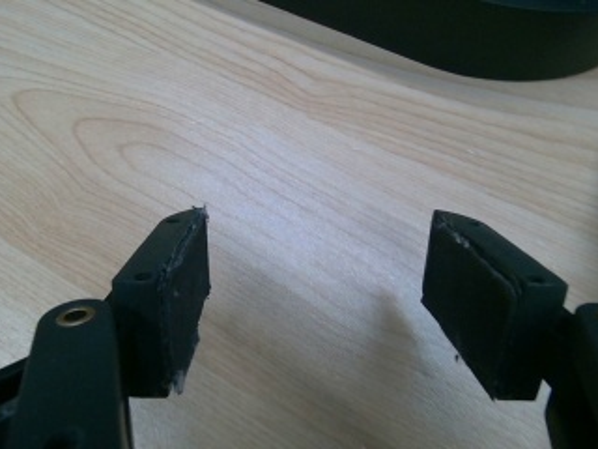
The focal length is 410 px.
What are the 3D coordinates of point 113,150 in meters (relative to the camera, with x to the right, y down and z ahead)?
(-0.065, -0.026, 0.138)

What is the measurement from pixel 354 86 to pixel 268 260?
0.08 m

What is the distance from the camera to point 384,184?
136mm

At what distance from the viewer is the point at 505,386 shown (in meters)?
0.07

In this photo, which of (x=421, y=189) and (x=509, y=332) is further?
(x=421, y=189)

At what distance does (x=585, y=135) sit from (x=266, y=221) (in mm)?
120

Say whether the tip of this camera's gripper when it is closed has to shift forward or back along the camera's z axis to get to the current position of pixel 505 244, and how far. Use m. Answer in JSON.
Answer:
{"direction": "back", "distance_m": 0.033}

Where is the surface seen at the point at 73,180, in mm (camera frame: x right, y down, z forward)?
(-75, -15, 132)

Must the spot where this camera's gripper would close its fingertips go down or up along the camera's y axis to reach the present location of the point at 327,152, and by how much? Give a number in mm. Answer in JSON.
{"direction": "up", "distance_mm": 31}

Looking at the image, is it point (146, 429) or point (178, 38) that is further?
point (178, 38)

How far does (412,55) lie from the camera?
0.16m

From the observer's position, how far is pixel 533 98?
6.20 inches

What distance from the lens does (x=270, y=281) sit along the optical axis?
11.9 centimetres

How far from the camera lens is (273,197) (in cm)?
13.2

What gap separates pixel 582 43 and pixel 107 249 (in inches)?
6.93

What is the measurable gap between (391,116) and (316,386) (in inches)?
3.82

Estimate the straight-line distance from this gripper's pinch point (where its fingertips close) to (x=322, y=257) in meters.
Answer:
0.01

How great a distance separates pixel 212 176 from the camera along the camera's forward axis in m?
0.14

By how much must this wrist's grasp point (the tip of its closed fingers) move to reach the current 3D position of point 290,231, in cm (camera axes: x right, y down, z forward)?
(-0.7, -0.4, 1.4)

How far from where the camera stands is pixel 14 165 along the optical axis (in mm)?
134

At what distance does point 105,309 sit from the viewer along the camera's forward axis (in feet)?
0.21

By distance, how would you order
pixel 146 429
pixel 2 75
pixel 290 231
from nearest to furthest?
pixel 146 429, pixel 290 231, pixel 2 75

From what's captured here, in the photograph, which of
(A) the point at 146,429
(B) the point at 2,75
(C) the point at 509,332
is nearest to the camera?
(C) the point at 509,332

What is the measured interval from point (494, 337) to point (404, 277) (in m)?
0.05

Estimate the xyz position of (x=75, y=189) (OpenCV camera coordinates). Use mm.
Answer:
(-74, -11, 131)

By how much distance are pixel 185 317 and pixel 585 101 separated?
166 mm
